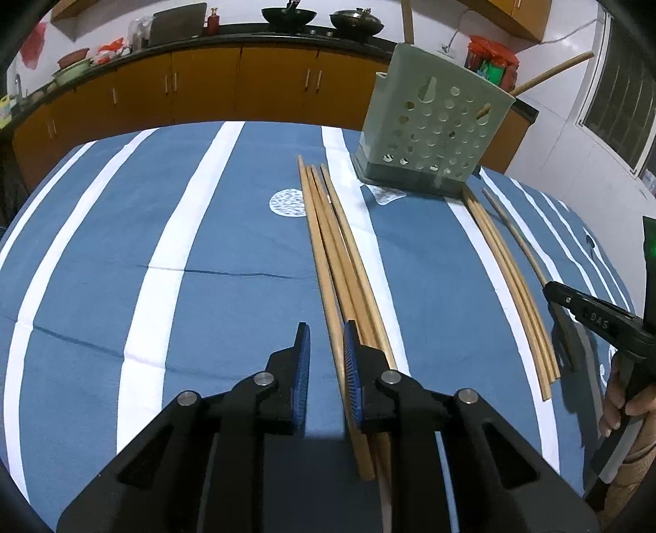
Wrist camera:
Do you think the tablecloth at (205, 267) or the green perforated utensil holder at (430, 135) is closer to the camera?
The tablecloth.
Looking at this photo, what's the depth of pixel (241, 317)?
0.133 metres.
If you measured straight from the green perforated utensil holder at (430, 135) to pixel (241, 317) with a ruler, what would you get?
0.220 metres.
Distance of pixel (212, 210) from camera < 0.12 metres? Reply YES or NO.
NO.
